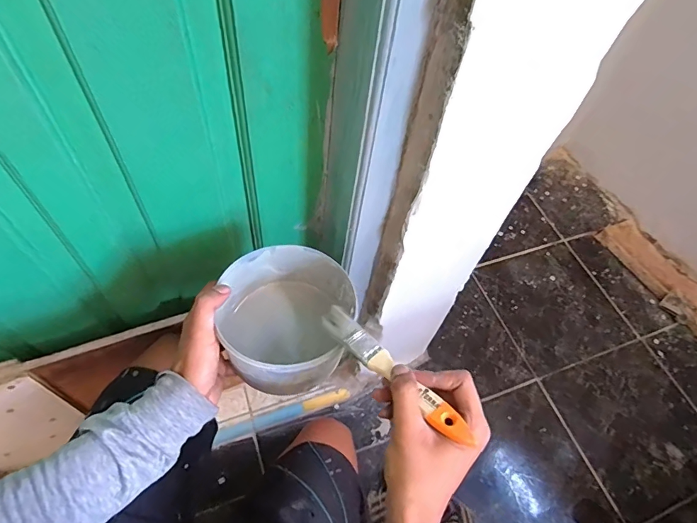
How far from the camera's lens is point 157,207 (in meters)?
0.465

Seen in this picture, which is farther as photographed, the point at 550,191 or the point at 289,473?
the point at 550,191

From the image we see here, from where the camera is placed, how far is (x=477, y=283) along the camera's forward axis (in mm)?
1066

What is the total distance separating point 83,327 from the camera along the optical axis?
1.850 ft

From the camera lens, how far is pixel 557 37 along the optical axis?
0.367m

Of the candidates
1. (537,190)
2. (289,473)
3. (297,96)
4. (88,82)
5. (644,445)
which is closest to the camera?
(88,82)

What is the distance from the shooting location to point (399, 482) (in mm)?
319

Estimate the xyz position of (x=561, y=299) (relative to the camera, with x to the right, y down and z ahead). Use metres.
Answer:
(0.529, 0.094, 1.062)

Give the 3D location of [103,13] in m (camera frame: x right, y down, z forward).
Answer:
(-0.171, -0.172, 0.297)

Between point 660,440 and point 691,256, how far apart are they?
55.1 cm

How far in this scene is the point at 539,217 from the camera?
1214mm

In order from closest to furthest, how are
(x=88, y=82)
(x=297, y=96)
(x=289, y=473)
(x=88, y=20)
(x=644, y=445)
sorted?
(x=88, y=20), (x=88, y=82), (x=297, y=96), (x=289, y=473), (x=644, y=445)

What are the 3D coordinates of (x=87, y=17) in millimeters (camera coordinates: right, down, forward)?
(-181, -169, 296)

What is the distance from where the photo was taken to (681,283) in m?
1.157

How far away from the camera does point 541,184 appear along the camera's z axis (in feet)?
4.203

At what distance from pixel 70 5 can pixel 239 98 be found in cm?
14.0

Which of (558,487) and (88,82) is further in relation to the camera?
(558,487)

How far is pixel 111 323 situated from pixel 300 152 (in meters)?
0.356

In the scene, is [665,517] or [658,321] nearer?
[665,517]

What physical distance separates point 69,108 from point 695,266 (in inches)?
56.21

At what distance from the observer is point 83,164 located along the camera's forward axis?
0.394 meters

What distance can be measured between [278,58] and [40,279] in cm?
36.0

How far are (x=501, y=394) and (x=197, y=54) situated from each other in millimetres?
859
